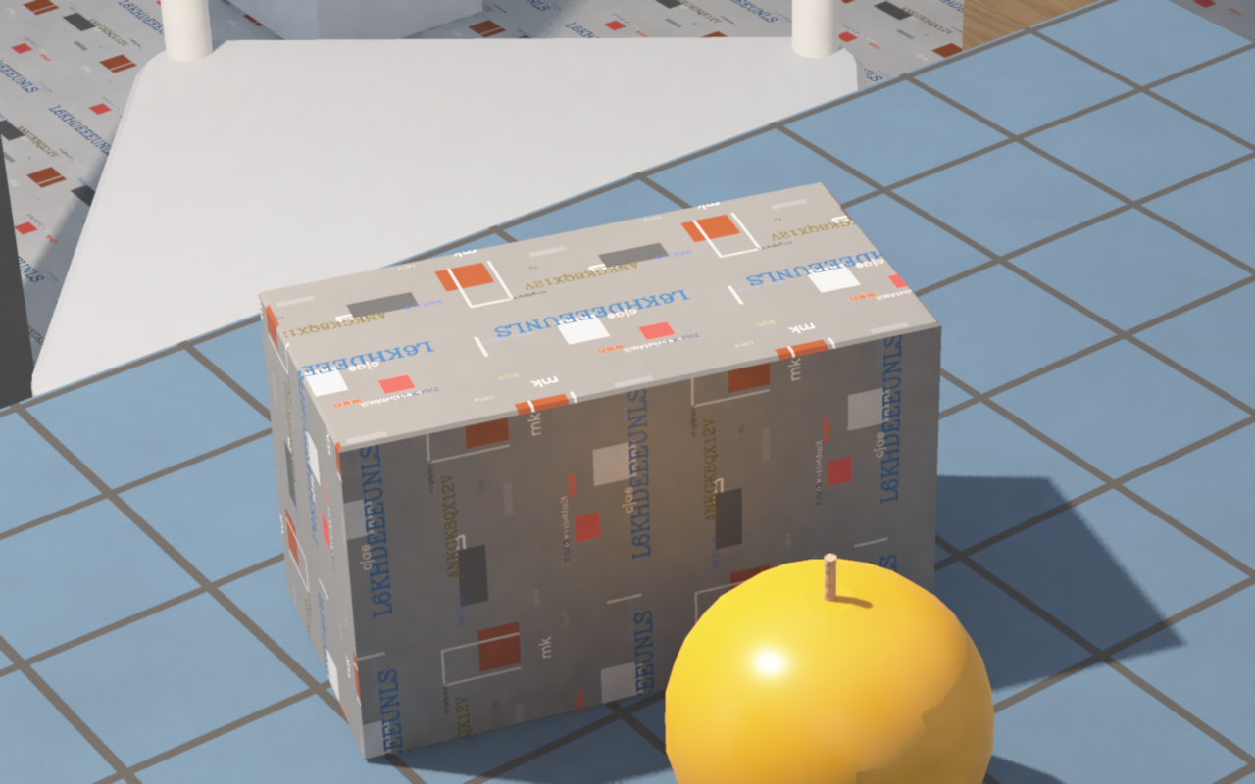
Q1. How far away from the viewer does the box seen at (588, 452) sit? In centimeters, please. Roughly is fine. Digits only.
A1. 72

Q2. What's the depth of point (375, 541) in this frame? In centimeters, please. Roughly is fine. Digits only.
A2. 71

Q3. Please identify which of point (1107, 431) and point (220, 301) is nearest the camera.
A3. point (1107, 431)

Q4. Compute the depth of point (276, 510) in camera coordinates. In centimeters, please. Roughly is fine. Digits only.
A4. 82

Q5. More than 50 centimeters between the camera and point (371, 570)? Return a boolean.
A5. True

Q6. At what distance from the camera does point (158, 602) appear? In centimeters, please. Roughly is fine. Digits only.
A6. 79

